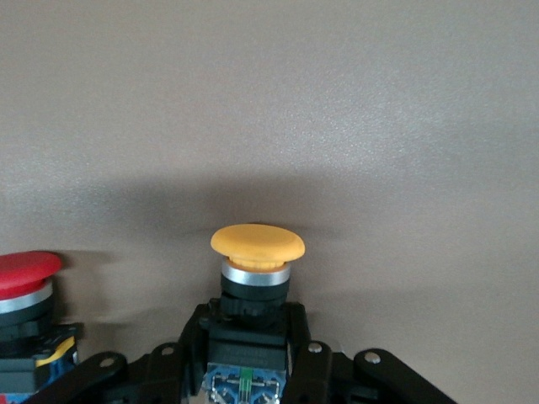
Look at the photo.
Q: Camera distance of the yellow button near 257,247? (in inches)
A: I'd say 5.2 inches.
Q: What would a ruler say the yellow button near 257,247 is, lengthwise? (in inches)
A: It measures roughly 1.5 inches.
